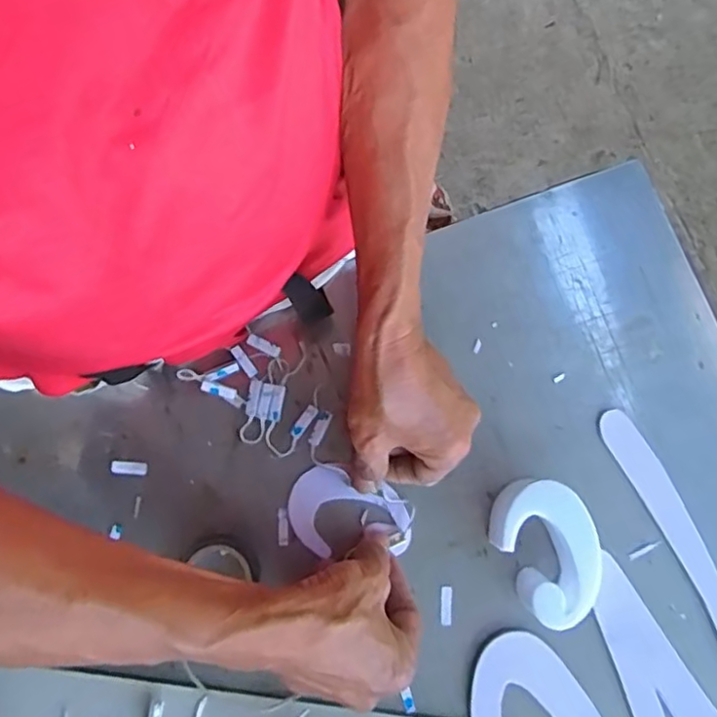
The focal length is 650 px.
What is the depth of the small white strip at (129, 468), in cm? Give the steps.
Opposite edges: (109, 466), (148, 469)
Real size ≈ 2.8 cm
Size in pixels = √((148 − 109)² + (469 − 466)²) = 39 px
Depth = focal length × real size ÷ size in pixels = 650 × 2.8 ÷ 39 = 46.7 cm
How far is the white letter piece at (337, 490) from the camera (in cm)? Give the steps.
Opposite edges: (287, 511), (413, 512)
Real size ≈ 9.1 cm
Size in pixels = √((413 − 287)² + (512 − 511)²) = 126 px
Depth = focal length × real size ÷ size in pixels = 650 × 9.1 ÷ 126 = 46.9 cm
